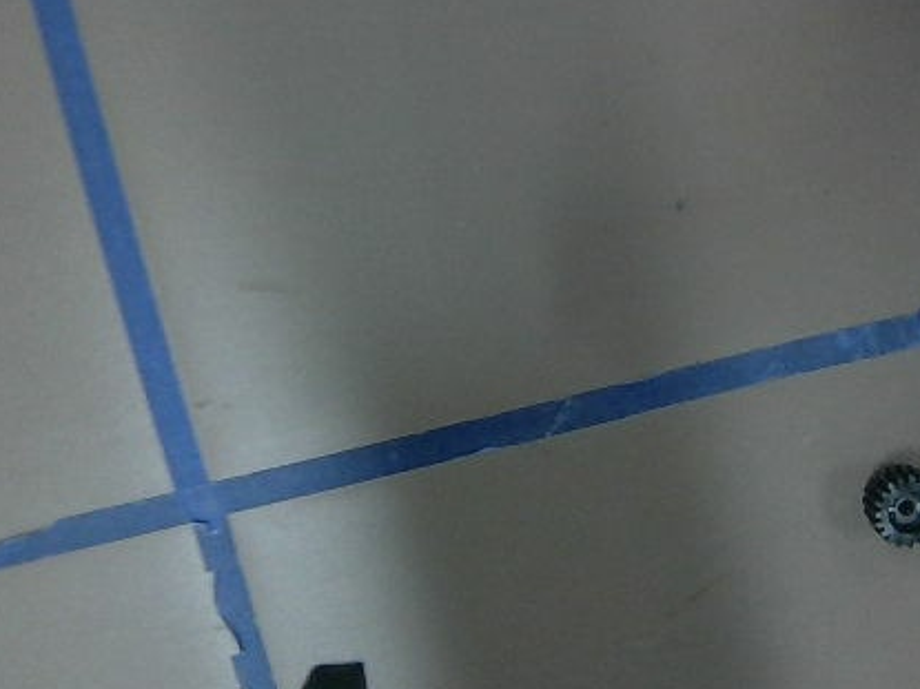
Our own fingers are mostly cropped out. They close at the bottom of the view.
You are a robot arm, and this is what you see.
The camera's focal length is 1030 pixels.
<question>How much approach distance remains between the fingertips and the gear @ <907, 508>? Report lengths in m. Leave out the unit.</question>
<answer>0.114</answer>
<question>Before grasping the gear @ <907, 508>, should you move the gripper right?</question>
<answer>Yep.</answer>
